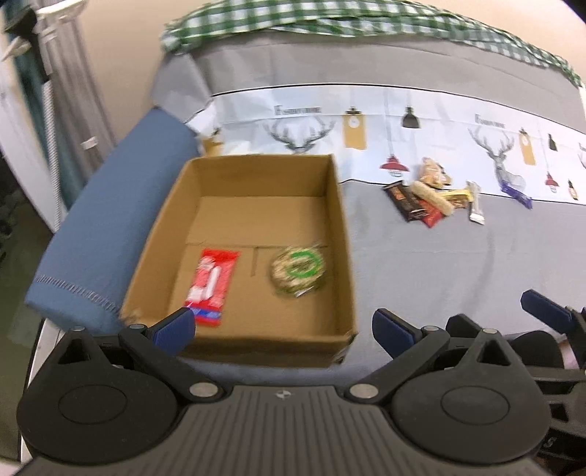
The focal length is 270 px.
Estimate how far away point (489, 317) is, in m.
0.38
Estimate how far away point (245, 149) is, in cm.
72.6
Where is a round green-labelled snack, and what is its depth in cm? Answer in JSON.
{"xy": [299, 269], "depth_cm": 41.3}
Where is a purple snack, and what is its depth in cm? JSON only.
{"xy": [516, 192], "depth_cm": 56.9}
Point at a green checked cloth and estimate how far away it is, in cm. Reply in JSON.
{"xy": [329, 22], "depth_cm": 52.8}
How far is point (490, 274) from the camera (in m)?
0.44
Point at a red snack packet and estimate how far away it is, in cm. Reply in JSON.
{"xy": [214, 286], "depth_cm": 42.0}
